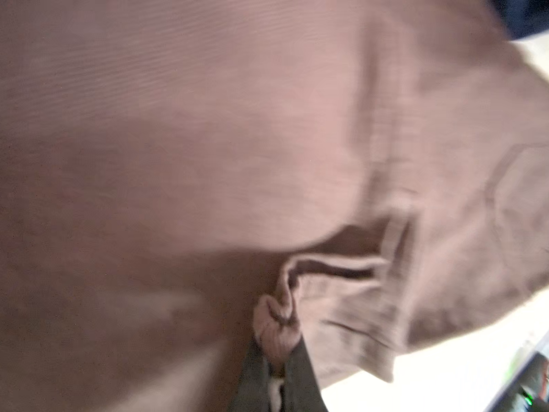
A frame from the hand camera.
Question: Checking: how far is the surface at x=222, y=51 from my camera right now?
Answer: 7.5 centimeters

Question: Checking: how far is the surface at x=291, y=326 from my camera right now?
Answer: 8.4 centimeters

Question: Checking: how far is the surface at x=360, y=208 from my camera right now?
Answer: 11.4 centimeters

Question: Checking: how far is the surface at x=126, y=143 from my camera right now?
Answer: 7.1 centimeters

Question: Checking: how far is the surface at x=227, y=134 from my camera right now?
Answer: 8.1 centimeters

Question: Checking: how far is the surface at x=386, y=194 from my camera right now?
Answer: 11.6 centimeters

